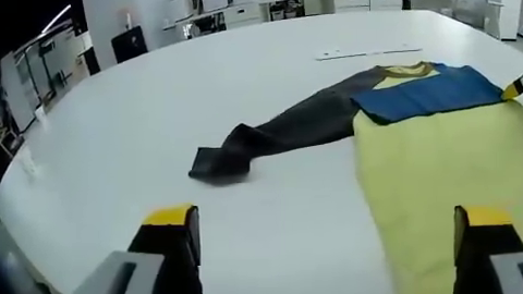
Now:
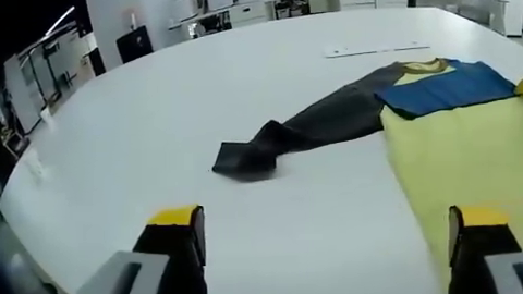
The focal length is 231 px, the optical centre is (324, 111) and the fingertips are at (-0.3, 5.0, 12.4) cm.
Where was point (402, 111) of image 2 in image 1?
[376, 116]
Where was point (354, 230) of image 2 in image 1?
[321, 235]
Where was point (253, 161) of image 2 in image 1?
[225, 164]
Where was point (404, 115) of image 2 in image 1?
[378, 121]
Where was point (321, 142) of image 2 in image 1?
[293, 146]
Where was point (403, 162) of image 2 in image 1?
[373, 169]
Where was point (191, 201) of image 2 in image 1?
[183, 202]
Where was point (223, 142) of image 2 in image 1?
[200, 147]
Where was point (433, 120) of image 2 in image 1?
[409, 126]
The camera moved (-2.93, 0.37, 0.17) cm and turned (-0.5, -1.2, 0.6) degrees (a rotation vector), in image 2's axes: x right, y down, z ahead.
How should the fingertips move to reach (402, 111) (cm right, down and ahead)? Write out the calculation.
Match in image 1: (376, 116)
Lens distortion: too large to triangulate
Estimated depth ≈ 33.8 cm
Right of the camera ≈ 12.0 cm
Down from the camera ≈ 0.0 cm
Offset = (right, down, depth) - fingertips = (12.0, 0.0, 33.8) - (-0.3, 5.0, 12.4) = (12.3, -5.0, 21.4) cm
If I closed now, would that point be between the fingertips? no
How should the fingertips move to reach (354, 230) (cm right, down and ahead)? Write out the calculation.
Match in image 1: (321, 235)
Lens distortion: too large to triangulate
Estimated depth ≈ 20.4 cm
Right of the camera ≈ 3.0 cm
Down from the camera ≈ 11.6 cm
Offset = (right, down, depth) - fingertips = (3.0, 11.6, 20.4) - (-0.3, 5.0, 12.4) = (3.3, 6.6, 8.0) cm
If I closed now, would that point be between the fingertips? no
